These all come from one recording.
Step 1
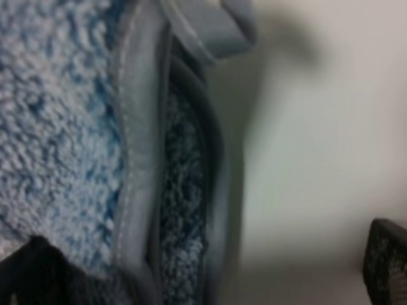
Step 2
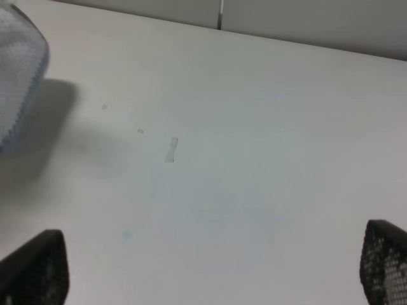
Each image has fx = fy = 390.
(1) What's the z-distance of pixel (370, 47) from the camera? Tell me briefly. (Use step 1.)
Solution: Looks like 92 millimetres.
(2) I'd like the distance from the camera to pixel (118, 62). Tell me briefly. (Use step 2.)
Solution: The depth is 602 millimetres.
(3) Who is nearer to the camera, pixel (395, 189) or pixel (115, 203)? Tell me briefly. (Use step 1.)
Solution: Pixel (115, 203) is the nearer one.
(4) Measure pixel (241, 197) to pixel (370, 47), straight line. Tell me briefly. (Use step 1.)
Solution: Close to 49 millimetres.
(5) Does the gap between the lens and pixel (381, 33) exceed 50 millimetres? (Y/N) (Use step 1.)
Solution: Y.
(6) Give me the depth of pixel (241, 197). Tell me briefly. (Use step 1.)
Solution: 107 millimetres or so.
